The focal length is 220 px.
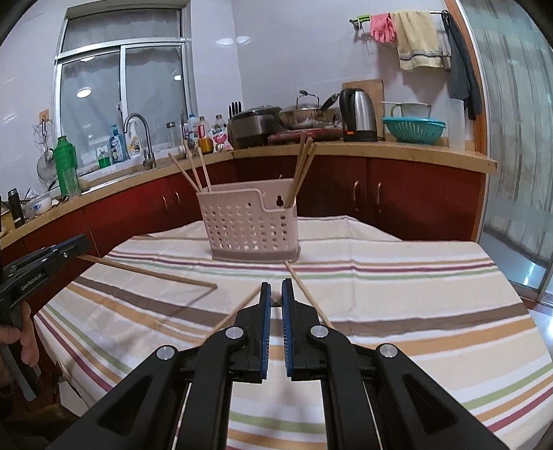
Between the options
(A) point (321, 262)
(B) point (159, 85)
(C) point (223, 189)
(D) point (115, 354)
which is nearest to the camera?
(D) point (115, 354)

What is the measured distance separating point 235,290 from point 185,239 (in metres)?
0.295

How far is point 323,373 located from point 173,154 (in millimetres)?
1631

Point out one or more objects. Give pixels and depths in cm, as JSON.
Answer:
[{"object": "teal colander", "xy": [413, 129], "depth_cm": 71.7}]

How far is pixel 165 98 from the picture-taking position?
4.658 ft

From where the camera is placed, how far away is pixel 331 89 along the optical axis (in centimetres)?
115.8

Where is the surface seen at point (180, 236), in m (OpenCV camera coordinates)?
(-0.298, 0.034, 0.647)

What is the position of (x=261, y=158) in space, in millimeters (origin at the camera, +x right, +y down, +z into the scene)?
(-67, -302, 989)

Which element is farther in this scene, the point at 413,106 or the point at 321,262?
the point at 413,106

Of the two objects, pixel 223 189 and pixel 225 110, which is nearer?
pixel 223 189

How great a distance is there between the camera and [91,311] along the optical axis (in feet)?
0.997

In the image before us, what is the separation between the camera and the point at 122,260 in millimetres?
501

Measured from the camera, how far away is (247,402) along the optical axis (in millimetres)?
173

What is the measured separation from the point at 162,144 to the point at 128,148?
1.009 ft

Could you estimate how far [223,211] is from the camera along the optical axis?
403mm

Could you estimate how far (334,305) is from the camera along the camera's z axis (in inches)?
11.54

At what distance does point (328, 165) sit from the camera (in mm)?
752

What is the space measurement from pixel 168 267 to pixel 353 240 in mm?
407
